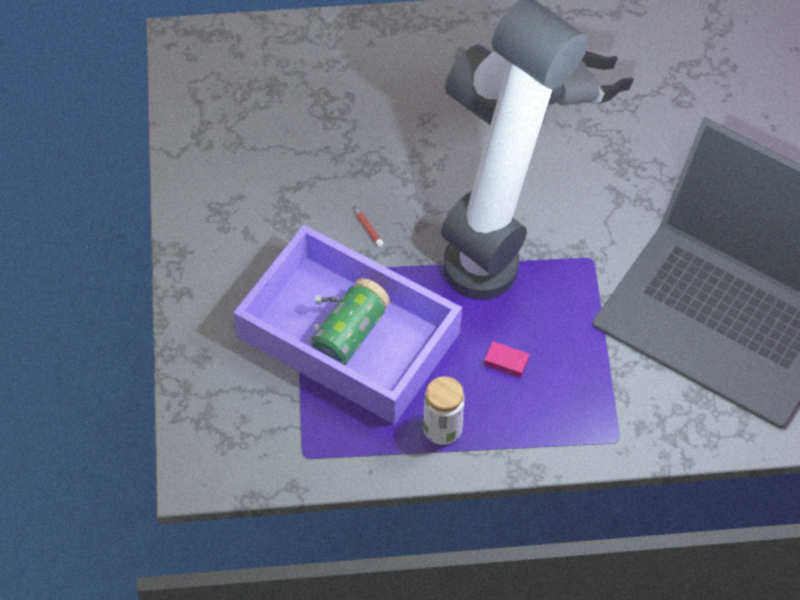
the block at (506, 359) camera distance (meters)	2.84
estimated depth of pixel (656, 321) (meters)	2.89
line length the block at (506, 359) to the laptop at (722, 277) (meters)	0.40
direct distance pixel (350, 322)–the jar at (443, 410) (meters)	0.23
